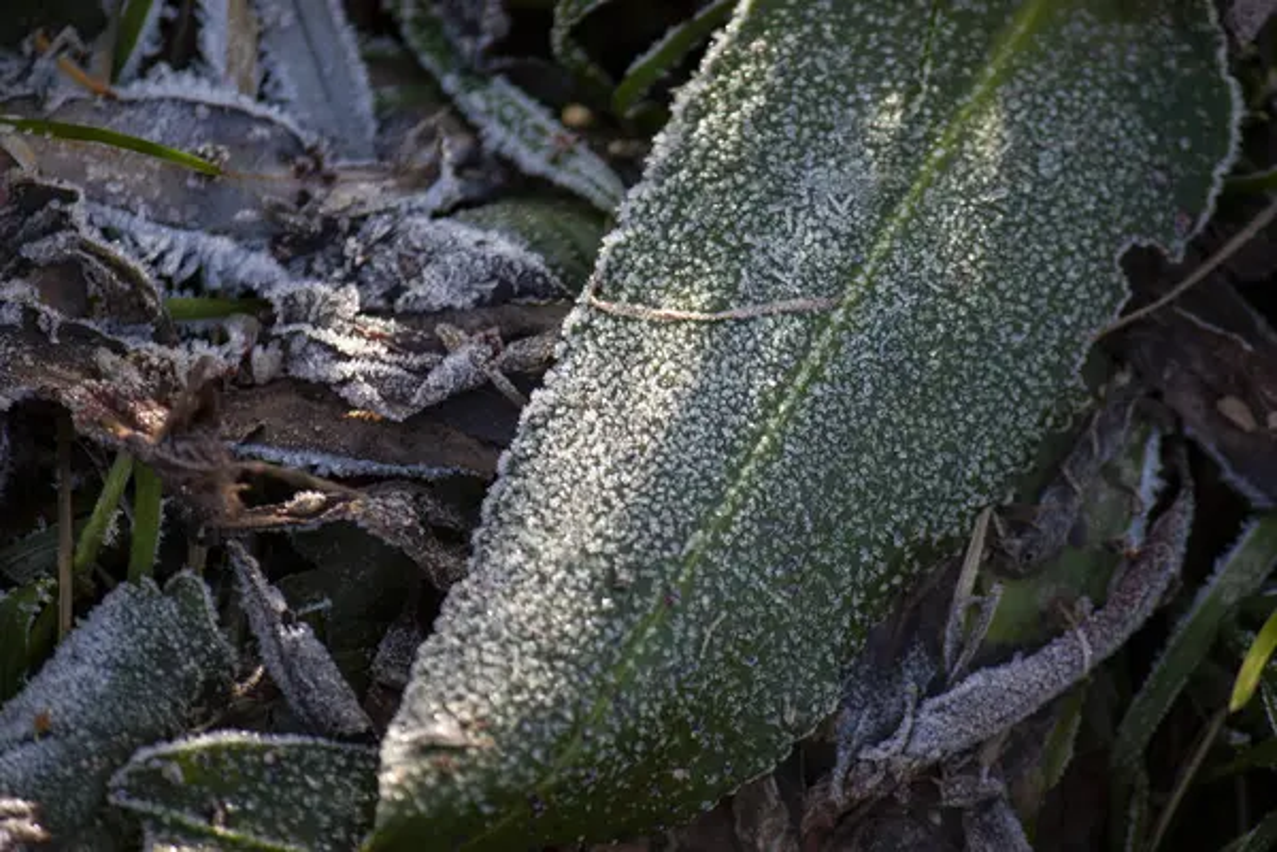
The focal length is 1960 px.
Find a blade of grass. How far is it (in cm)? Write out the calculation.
Pixel: (64, 529)
Edge pixels: (64, 416), (64, 635)
Size in pixels = 635 - 416 = 219 px
Physical size ≈ 3.0 cm
Distance from the camera = focal length · physical size / size in pixels = 1960 · 3.0 / 219 = 26.8 cm
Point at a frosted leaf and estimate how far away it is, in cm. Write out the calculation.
Pixel: (1048, 663)
Edge pixels: (894, 765), (1192, 514)
Size in pixels = √((1192 - 894)² + (765 - 514)²) = 390 px
Physical size ≈ 5.5 cm
Distance from the camera = focal length · physical size / size in pixels = 1960 · 5.5 / 390 = 27.6 cm
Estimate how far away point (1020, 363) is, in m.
0.271
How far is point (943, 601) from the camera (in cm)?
27.6
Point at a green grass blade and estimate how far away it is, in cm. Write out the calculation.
Pixel: (145, 522)
Edge pixels: (139, 582), (150, 467)
Size in pixels = √((150 - 139)² + (582 - 467)²) = 116 px
Physical size ≈ 1.6 cm
Distance from the camera = focal length · physical size / size in pixels = 1960 · 1.6 / 116 = 27.0 cm
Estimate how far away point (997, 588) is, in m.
0.276
